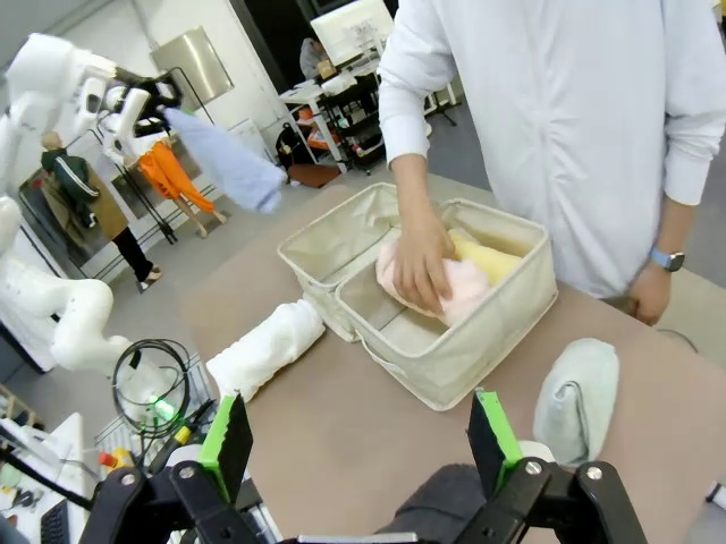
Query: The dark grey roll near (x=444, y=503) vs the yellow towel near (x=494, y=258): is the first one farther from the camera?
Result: No.
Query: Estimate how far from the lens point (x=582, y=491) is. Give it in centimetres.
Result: Approximately 8.4 cm.
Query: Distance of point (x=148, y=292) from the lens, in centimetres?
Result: The camera is 345.0 cm from point (x=148, y=292).
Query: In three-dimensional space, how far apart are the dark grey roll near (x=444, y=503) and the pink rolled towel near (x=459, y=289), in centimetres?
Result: Close to 29.3 cm.
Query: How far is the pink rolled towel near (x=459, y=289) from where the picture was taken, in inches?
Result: Maybe 22.6 in.
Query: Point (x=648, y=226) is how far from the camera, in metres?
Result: 0.514 m, roughly.
